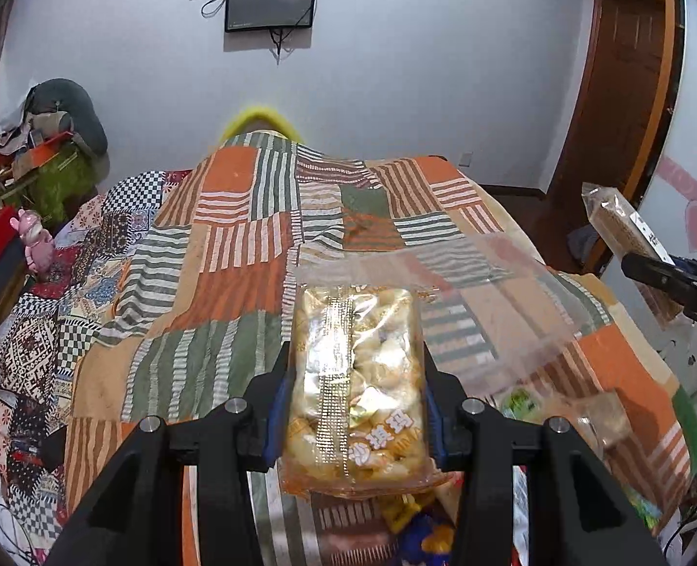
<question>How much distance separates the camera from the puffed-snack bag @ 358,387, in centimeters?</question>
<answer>About 9.1cm from the camera.</answer>
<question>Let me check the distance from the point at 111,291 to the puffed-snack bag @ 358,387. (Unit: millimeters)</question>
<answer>Just about 654mm.</answer>
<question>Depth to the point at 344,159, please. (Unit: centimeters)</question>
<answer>It's about 81.4cm away.</answer>
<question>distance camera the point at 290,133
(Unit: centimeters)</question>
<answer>The camera is 137.7cm from the point at 290,133.</answer>
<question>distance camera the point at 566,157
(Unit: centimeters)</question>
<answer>That's 162.3cm.</answer>
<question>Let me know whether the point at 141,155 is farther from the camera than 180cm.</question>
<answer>No.</answer>
